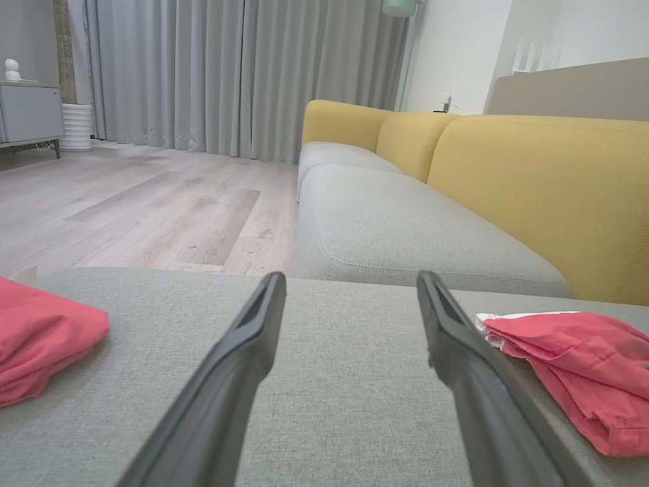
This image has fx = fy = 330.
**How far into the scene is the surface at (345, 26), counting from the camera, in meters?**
I'd say 3.292 meters.

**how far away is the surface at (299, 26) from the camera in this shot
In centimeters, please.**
The surface at (299, 26) sits about 327.4 centimeters away.

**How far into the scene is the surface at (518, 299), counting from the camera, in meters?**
About 0.441 meters from the camera.

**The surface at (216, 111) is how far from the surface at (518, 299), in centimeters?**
Estimated: 365.2 centimeters.

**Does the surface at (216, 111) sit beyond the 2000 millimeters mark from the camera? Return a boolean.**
True

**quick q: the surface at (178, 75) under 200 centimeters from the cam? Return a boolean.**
False

